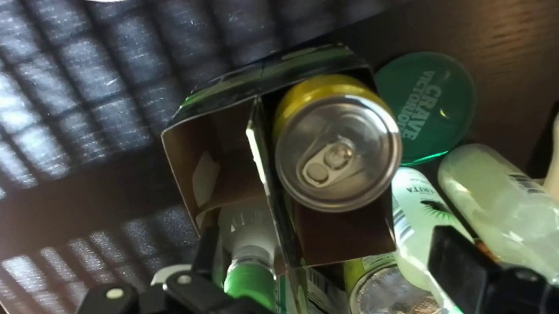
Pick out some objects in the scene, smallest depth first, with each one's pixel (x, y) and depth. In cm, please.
1. glass bottle: [247, 231], 22.1 cm
2. glass bottle: [418, 208], 26.0 cm
3. green plastic lid: [431, 96], 28.9 cm

